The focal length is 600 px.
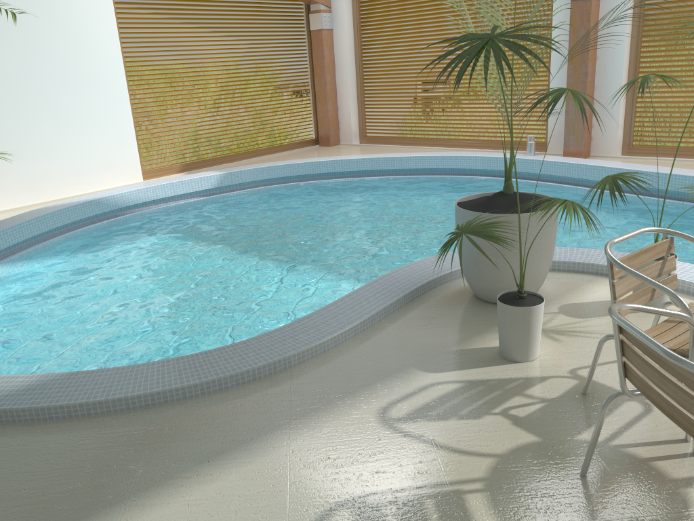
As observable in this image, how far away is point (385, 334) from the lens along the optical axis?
3.63 m

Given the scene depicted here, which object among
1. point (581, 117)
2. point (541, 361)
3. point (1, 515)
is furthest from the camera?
point (581, 117)

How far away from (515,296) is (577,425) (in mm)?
781

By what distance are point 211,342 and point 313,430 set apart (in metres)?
1.77

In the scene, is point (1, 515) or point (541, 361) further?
point (541, 361)

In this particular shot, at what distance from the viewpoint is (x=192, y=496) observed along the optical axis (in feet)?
7.73

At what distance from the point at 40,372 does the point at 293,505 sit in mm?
2538

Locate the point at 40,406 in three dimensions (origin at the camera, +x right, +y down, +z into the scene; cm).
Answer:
(-149, 71, 292)

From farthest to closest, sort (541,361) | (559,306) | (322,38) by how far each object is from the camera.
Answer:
(322,38) > (559,306) > (541,361)

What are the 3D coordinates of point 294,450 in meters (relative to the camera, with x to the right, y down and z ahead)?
(-0.23, 0.82, 2.59)

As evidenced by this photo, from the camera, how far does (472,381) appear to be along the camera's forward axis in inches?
120

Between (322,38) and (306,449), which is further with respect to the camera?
(322,38)

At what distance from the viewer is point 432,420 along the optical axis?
274 centimetres

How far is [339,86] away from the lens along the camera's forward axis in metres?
11.8

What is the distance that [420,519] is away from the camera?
2.16m

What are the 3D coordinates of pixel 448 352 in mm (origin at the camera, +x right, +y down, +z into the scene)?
(571, 514, 3364)

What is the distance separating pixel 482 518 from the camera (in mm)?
2146

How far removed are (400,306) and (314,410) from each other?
50.6 inches

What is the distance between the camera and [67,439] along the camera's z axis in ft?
9.11

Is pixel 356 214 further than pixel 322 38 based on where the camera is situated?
No

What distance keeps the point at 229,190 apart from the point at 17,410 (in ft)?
22.4

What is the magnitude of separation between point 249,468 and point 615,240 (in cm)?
190

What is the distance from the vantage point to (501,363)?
3208 mm
